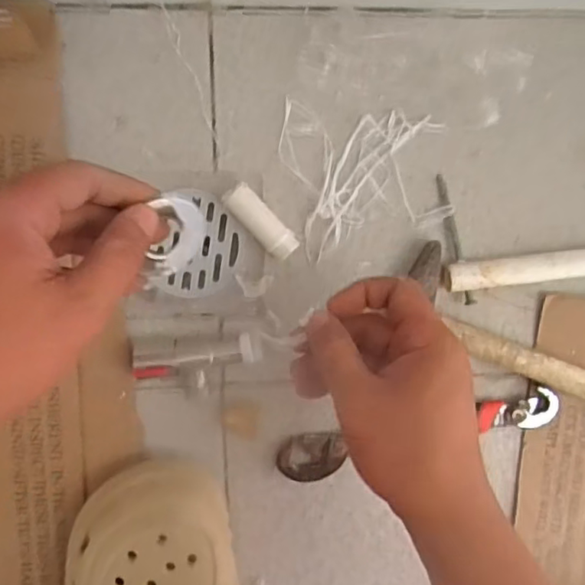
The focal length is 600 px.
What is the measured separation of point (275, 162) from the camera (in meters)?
0.424

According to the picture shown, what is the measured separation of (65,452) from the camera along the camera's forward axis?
1.419 feet

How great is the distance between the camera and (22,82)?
39.6cm

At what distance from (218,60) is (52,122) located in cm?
11.9

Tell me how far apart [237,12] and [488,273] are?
0.813ft

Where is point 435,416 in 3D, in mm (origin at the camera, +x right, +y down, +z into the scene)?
(70, 61, 297)

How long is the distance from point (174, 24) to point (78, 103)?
0.275 ft

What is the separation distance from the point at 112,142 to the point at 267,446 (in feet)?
0.797

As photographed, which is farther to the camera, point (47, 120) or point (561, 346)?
point (561, 346)

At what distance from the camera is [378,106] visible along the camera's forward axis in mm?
421

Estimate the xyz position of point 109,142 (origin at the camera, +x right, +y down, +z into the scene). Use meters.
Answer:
(-0.125, -0.103, 0.413)

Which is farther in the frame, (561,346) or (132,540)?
(561,346)

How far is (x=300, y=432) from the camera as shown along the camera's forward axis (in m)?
0.446

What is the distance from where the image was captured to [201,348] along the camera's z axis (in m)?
0.420

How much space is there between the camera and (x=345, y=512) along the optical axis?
459 mm

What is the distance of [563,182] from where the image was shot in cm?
44.0

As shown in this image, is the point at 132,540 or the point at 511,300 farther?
the point at 511,300

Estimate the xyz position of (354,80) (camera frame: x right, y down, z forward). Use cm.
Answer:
(4.3, -14.6, 41.6)

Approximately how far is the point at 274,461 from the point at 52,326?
0.249 m

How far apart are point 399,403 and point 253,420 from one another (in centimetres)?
17.5

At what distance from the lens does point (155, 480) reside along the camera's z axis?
401mm
